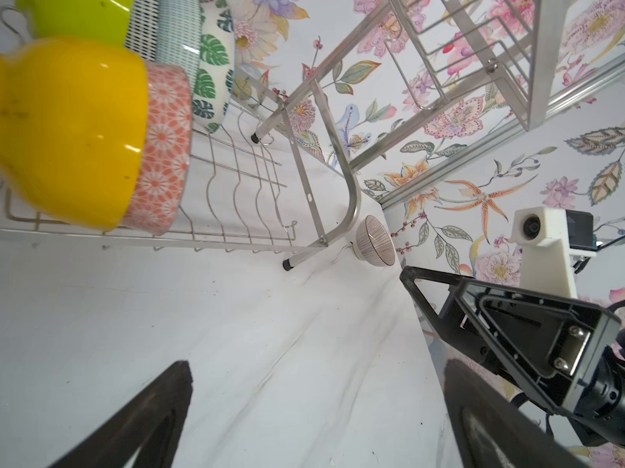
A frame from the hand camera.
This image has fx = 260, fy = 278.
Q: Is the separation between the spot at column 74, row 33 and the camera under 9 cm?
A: No
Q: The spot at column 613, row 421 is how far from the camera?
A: 19.5 cm
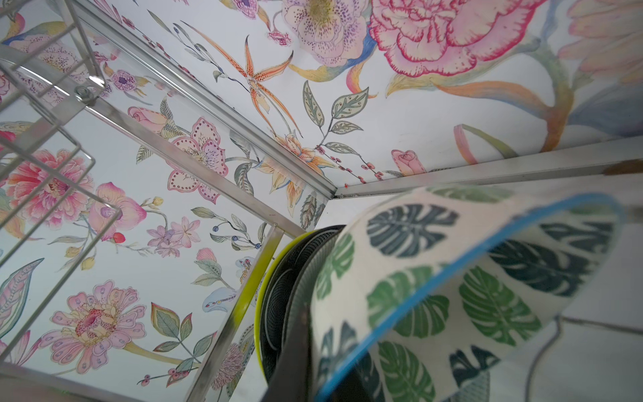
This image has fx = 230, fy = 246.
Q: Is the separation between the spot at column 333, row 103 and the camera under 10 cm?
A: No
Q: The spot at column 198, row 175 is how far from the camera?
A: 19.9 cm
